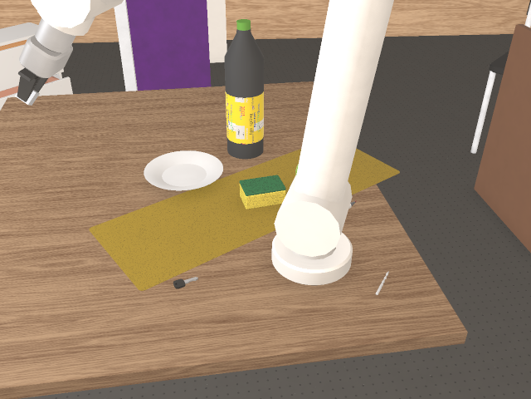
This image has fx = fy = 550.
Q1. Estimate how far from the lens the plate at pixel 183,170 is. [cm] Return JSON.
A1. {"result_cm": 124.8}

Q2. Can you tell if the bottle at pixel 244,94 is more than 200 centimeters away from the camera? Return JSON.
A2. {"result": false}

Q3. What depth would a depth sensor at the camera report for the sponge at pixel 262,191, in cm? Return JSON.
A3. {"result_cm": 111.3}

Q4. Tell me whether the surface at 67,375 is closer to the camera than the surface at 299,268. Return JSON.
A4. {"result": true}

